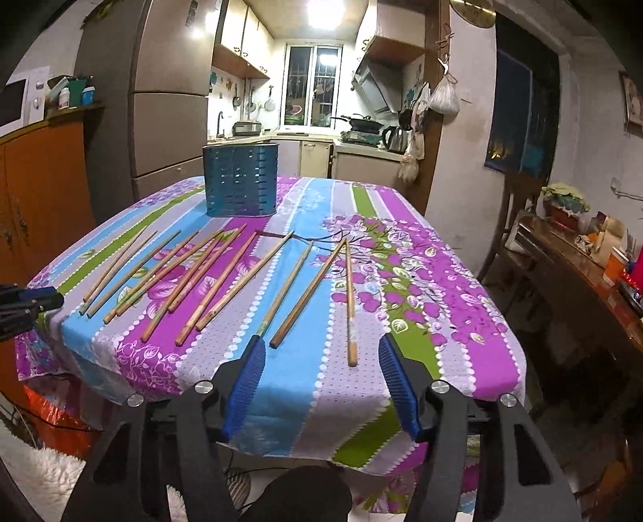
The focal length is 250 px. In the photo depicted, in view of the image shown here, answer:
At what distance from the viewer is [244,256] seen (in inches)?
13.15

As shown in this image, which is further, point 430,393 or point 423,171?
point 423,171

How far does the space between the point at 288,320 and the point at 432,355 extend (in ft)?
0.460

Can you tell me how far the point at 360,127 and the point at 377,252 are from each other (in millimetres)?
2066

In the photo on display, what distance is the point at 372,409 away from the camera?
0.173 meters

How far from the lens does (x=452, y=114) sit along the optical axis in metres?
1.073

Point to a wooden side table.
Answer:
(583, 273)

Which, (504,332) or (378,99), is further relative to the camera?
(378,99)

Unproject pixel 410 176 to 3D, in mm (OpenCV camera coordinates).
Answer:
(567, -615, 1392)

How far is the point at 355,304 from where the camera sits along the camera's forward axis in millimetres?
266

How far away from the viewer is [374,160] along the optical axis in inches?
60.56

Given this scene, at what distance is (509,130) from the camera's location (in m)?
1.108

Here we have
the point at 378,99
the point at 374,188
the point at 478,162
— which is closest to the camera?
the point at 374,188

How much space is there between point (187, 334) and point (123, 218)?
48.0cm

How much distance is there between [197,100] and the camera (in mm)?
910

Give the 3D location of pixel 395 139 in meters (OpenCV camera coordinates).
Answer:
(0.553, -0.987, 1.568)

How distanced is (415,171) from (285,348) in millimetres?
1500

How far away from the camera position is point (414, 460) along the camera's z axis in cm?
22.2
